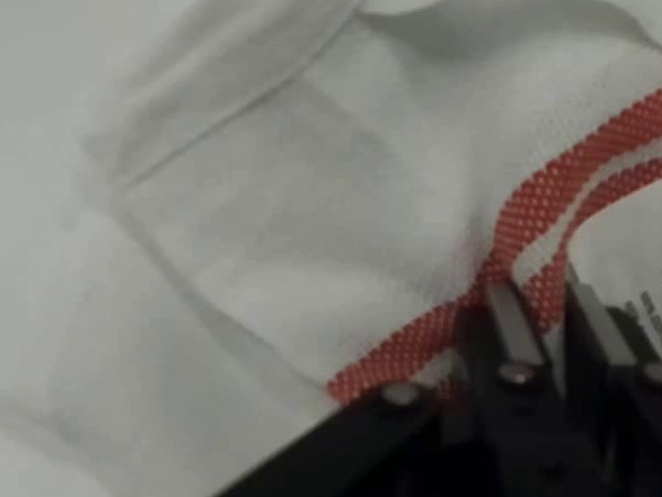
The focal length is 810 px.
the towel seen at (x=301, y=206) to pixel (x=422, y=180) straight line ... 2.7 cm
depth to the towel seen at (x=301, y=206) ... 17.6 cm
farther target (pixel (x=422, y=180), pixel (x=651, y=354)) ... pixel (x=422, y=180)
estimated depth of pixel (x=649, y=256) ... 16.6 cm
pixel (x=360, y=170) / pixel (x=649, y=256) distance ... 6.4 cm
